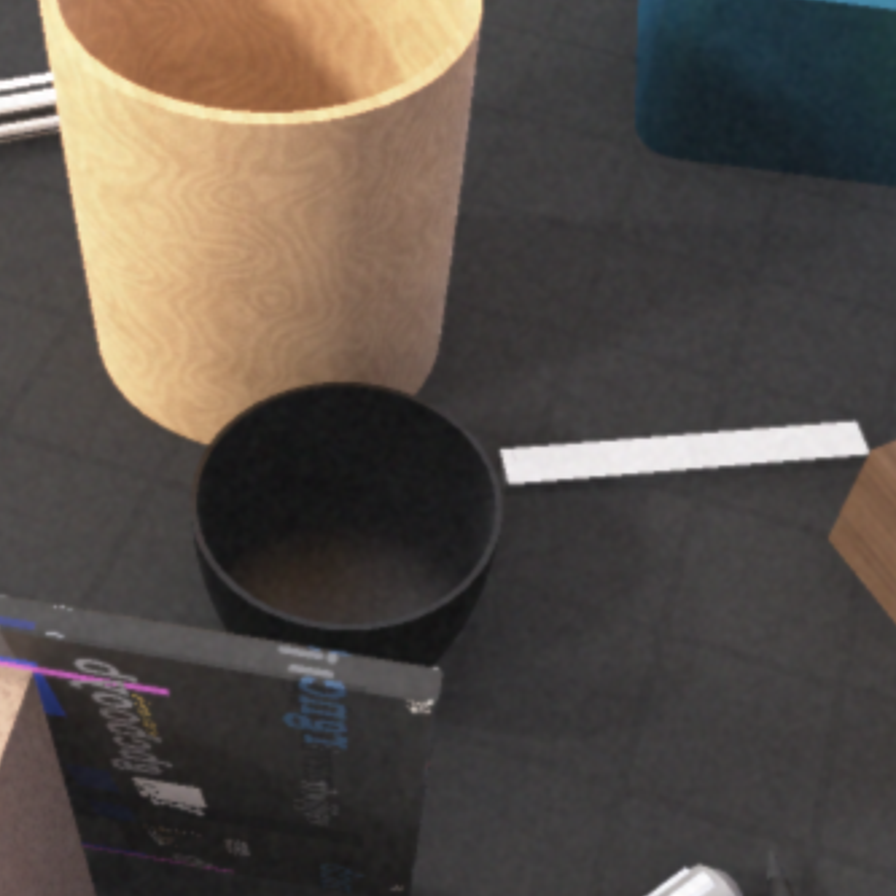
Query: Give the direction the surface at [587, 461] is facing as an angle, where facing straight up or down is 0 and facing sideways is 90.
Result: 1°
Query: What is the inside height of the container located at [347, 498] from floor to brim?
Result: 30mm
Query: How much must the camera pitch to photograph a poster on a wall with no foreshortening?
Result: 50°
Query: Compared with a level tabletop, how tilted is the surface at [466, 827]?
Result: 0°
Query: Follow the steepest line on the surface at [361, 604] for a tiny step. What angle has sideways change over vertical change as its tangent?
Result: 90°
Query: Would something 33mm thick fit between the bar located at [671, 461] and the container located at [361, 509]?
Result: no
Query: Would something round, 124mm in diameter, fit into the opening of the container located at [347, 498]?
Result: no
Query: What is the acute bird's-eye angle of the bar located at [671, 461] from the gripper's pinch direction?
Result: 8°
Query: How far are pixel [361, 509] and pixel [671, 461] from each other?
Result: 73mm
